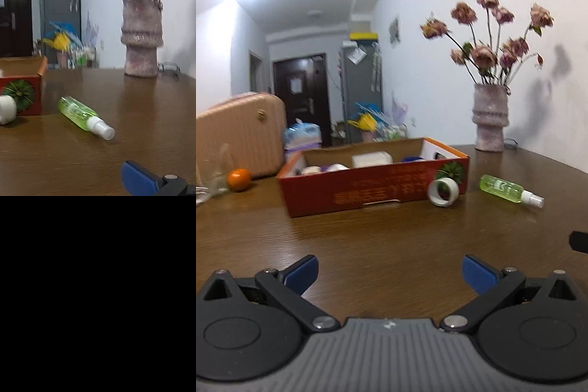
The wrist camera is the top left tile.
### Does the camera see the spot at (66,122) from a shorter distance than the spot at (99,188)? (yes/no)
No

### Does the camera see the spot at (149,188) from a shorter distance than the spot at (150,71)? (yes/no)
Yes

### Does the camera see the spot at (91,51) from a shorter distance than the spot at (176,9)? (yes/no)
No

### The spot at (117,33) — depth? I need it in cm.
Approximately 166.0 cm

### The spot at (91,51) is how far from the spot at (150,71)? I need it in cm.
Approximately 157.1 cm

